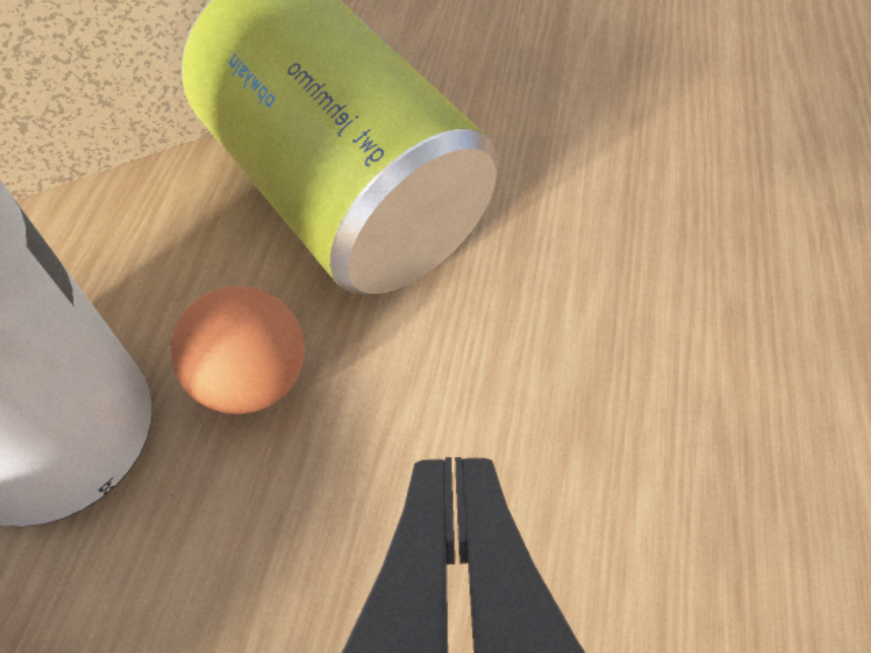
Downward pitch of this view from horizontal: 60°
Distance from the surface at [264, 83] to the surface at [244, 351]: 0.091 m
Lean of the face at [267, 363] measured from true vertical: 37°
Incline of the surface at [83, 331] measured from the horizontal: 90°
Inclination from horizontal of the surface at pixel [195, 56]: 58°
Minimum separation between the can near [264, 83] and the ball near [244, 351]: 0.018 m
